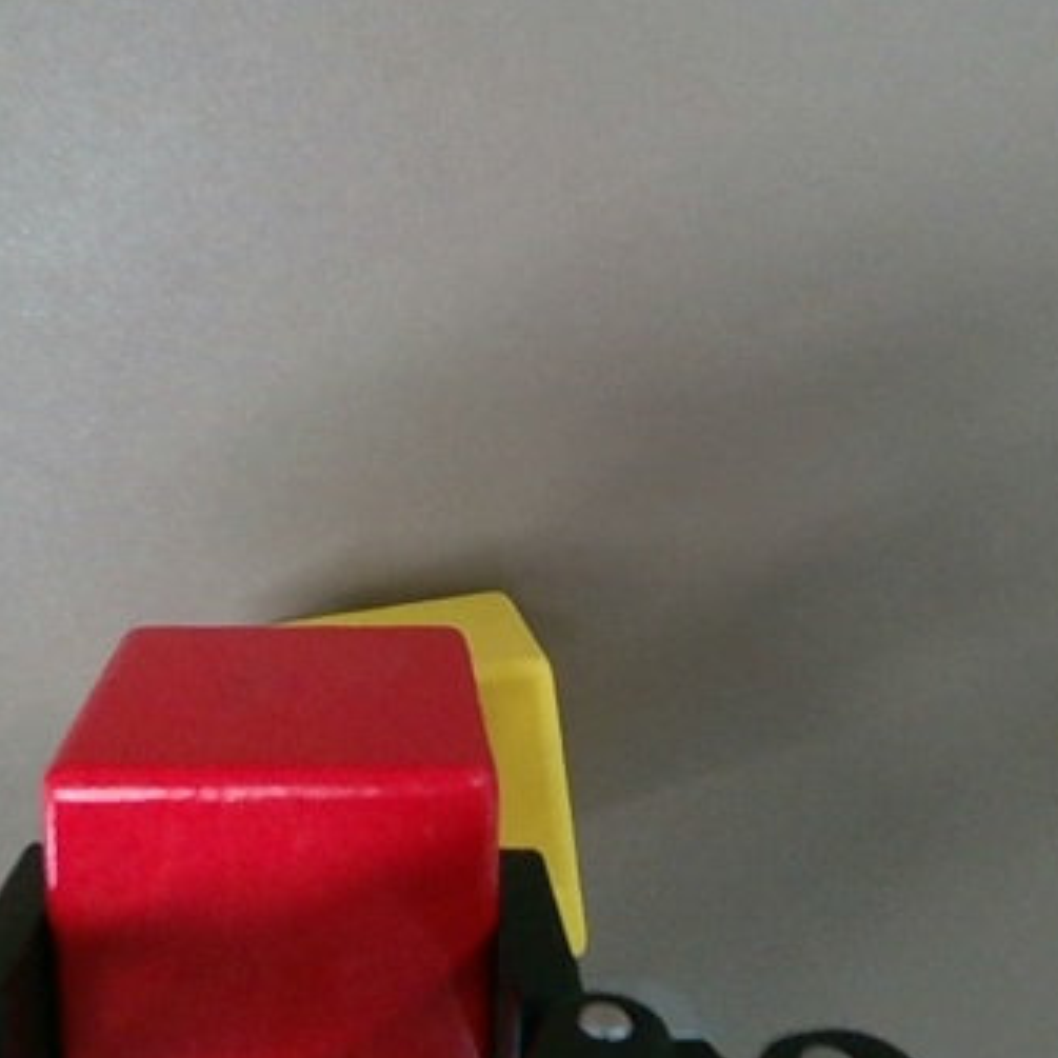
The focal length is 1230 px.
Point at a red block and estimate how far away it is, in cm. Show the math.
Position in the image: (266, 797)
Edge pixels: (48, 895), (497, 895)
Span in the image = 497 - 48 = 449 px
True span ≈ 5.0 cm
Distance from the camera = focal length * true span / span in the image = 1230 * 5.0 / 449 = 13.7 cm
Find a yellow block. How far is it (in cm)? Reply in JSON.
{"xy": [513, 671], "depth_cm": 18.9}
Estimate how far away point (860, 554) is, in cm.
23.1
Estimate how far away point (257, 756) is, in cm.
13.6
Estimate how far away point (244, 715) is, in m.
0.15
